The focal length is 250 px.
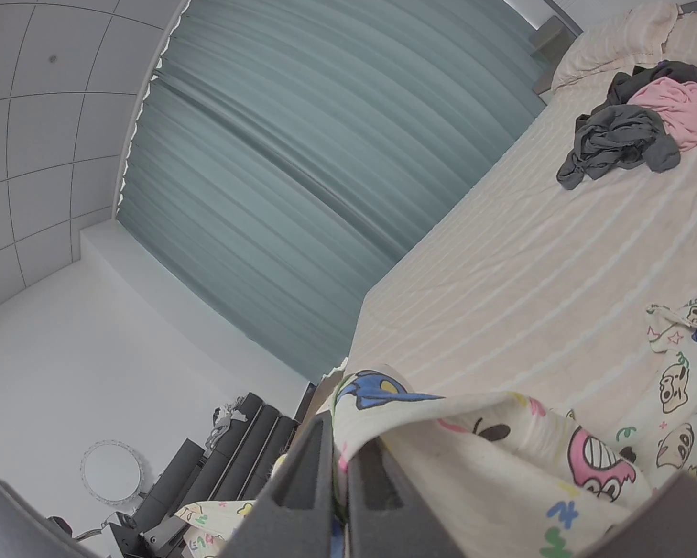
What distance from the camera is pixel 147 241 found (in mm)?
2084

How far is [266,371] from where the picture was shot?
7.247 feet

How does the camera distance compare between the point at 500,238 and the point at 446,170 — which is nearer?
the point at 500,238

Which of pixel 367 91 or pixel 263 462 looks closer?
pixel 367 91

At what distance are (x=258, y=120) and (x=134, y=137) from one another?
4.634 feet

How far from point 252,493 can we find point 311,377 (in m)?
1.23

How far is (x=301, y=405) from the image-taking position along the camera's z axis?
2194 millimetres

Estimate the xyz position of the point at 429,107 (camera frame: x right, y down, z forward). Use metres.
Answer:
(0.487, -1.002, 1.251)

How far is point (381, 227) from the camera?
5.312ft

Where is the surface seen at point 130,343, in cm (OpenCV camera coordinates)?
(-200.3, 58.8, 173.5)

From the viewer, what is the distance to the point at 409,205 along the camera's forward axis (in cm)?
152.4

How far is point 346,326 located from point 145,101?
270.6 centimetres

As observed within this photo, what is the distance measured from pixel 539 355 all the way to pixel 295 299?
185.6 centimetres

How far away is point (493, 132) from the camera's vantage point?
123.3cm

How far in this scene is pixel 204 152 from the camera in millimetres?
1596

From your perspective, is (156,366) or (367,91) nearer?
(367,91)

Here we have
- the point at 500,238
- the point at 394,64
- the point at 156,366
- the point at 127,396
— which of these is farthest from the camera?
the point at 156,366

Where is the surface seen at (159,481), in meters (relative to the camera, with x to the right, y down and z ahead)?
(-1.225, 1.336, 1.053)

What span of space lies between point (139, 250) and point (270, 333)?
166.5 centimetres

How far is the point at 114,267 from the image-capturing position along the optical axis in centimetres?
176.0

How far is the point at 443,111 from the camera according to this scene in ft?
4.09

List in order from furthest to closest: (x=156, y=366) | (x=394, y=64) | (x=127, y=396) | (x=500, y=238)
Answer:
(x=156, y=366) > (x=127, y=396) > (x=394, y=64) > (x=500, y=238)

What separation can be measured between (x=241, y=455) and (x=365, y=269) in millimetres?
1702
